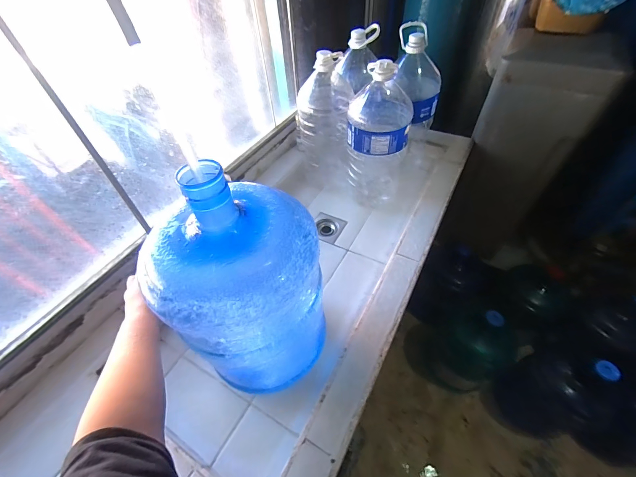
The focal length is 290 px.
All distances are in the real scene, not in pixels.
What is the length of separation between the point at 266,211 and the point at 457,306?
42.22 inches

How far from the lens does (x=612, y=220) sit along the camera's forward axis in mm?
1010

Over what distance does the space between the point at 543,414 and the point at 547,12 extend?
1314mm

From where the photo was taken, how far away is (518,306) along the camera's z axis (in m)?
1.312

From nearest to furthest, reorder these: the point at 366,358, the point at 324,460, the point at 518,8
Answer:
1. the point at 324,460
2. the point at 366,358
3. the point at 518,8

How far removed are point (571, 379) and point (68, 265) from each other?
142.0 centimetres

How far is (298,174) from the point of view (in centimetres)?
100.9

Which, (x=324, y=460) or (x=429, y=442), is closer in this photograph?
(x=324, y=460)

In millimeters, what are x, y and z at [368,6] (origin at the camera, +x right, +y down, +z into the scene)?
(226, -1036, 1294)

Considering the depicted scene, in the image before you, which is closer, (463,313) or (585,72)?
(585,72)

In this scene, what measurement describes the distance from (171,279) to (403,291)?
1.642 ft

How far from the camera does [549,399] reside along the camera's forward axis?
97.7 cm

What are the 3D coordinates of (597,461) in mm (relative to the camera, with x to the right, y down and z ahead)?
(1050, 839, 1091)

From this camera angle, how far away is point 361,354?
23.05 inches

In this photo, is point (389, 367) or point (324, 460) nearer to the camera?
point (324, 460)

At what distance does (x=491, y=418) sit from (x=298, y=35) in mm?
1623

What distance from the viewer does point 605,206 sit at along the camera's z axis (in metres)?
1.014

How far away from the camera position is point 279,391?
0.624 m

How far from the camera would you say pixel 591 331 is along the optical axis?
1.068 m

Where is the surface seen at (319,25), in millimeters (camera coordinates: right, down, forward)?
(5, -986, 1342)

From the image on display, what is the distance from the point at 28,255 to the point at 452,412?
1.459m

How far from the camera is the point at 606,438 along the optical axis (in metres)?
1.052

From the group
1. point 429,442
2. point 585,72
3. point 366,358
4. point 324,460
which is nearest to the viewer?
point 324,460
